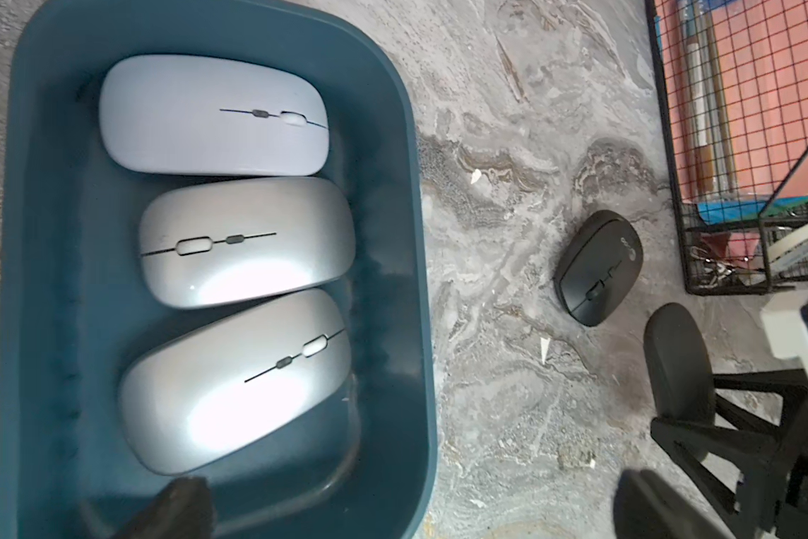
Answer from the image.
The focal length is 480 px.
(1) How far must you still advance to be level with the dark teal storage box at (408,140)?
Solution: ~17 cm
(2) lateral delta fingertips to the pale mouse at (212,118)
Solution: 10 cm left
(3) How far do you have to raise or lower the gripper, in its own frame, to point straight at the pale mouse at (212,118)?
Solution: 2 cm up
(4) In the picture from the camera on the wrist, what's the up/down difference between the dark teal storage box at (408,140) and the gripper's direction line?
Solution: 1 cm up
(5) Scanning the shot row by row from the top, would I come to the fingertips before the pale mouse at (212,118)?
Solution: no
